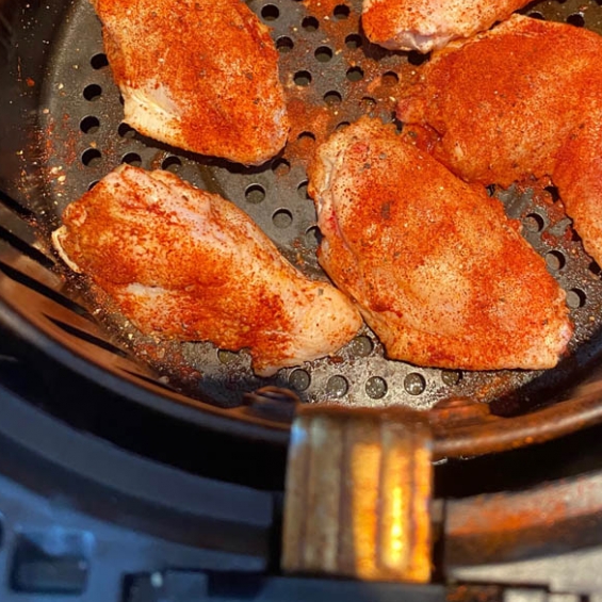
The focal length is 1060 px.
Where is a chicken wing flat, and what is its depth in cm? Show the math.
Pixel: (199, 270)
Opposite edges: (70, 205), (344, 342)
Span in the image = sqrt((344 - 70)^2 + (342 - 205)^2) = 306 px
True span: about 8.4 cm
Distance from the camera = focal length * true span / span in the image = 1060 * 8.4 / 306 = 29.1 cm
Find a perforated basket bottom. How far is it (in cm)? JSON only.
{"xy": [334, 102], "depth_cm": 32.5}
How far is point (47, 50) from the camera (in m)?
0.325
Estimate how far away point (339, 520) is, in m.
0.209
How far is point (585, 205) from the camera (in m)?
0.301
